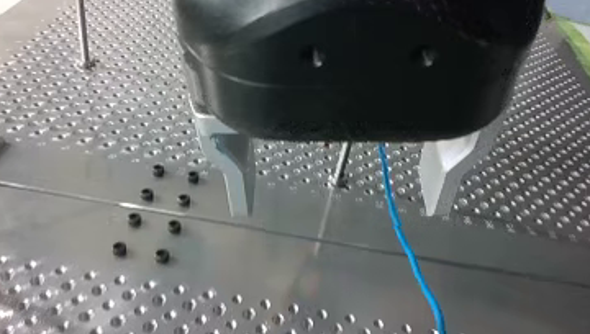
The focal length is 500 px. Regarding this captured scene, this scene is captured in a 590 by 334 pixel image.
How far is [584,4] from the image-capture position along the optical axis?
985mm

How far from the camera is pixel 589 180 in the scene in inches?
20.93

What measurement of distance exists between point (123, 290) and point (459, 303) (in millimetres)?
241

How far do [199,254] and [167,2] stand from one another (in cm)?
46.4

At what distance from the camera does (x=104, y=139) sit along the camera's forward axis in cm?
45.3

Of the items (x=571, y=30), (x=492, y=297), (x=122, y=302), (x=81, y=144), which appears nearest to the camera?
(x=122, y=302)

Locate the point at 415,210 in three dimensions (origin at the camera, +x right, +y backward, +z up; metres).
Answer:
(0.109, -0.447, -0.039)

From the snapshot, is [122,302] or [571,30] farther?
[571,30]

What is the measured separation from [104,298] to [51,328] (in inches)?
1.35

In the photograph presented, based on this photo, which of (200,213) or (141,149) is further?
(141,149)

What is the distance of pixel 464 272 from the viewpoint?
1.306 ft

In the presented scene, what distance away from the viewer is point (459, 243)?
42.3 cm

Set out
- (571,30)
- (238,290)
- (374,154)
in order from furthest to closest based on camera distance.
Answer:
(571,30) → (374,154) → (238,290)

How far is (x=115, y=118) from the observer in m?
0.48

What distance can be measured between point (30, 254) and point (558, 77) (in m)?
0.71

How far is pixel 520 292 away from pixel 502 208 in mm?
102

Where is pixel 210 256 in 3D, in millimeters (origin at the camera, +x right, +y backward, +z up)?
(-62, -369, -66)

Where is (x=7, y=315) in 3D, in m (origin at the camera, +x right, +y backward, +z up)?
(-0.176, -0.308, -0.091)

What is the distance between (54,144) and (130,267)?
0.513 feet

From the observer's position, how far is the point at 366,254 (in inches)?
15.57

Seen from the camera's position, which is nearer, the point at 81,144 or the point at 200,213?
the point at 200,213

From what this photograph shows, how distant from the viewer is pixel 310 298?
1.157 feet

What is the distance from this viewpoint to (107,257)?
35.3 cm
